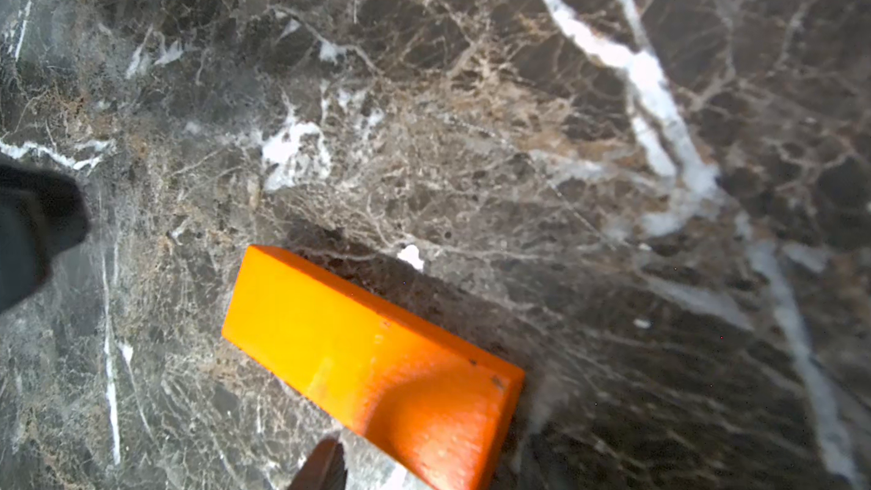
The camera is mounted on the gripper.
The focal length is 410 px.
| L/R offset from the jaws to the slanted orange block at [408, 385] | left by 0.5 cm |
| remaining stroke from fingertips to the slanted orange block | 0.8 cm |
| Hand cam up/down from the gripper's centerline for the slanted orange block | up |
